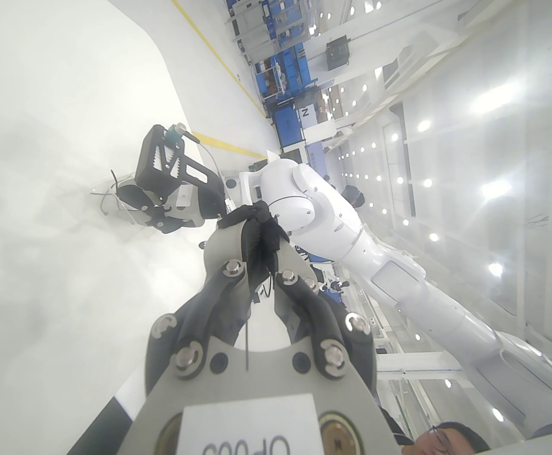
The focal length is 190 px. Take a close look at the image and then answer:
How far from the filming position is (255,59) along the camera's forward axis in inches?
170.43

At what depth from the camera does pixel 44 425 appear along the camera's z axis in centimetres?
18.4

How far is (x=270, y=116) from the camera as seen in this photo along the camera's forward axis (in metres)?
5.586

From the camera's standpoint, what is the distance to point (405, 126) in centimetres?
476.8

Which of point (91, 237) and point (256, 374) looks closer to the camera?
point (256, 374)

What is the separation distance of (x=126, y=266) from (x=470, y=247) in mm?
5630

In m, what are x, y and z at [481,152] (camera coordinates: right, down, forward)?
(3.832, -1.304, 3.422)

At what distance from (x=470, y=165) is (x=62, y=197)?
5.419 meters

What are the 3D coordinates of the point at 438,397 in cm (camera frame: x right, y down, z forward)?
(370.9, 367.1, 411.8)

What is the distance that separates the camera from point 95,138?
28.8cm

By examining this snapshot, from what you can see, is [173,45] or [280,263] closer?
[280,263]

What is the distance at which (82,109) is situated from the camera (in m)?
0.280

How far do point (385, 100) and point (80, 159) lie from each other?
648.2 centimetres

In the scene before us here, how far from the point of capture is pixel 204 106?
2163 mm

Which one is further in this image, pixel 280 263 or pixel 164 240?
pixel 164 240

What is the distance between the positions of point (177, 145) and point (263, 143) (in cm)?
462.9

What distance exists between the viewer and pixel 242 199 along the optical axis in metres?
0.275
